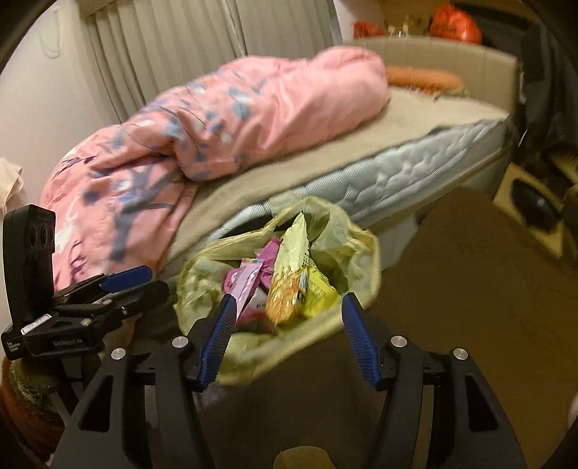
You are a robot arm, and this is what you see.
depth of the spot at (x=346, y=402)	13 centimetres
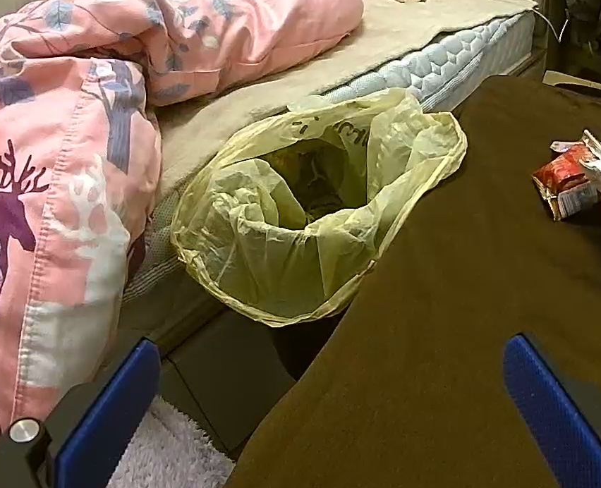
depth of the spot at (x=149, y=288)	40 centimetres
